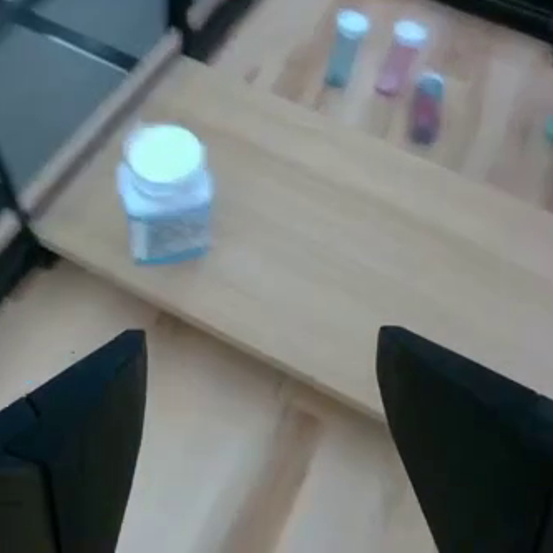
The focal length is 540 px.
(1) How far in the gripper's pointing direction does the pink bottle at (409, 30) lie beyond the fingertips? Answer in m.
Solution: ~0.387 metres
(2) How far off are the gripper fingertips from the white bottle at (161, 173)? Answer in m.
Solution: ~0.173 metres
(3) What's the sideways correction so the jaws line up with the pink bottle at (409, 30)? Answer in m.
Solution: 0.152 metres right
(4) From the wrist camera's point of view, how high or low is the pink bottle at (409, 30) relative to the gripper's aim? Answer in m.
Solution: 0.082 metres up
